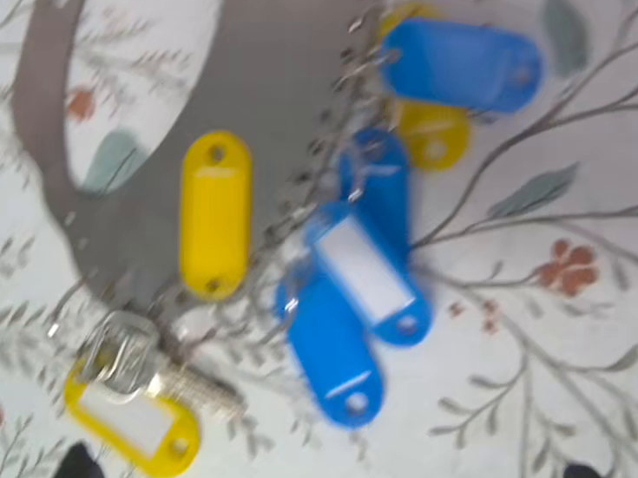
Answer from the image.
If the blue plastic tag at [378, 287] should be pushed away from the yellow key tag at [215, 197], do the fingers go on its left or right side in the camera image?

left

If the yellow key tag at [215, 197] slid into the blue plastic tag at [378, 287], which way would the blue plastic tag at [378, 287] get knocked from the camera's view, left or right?

right

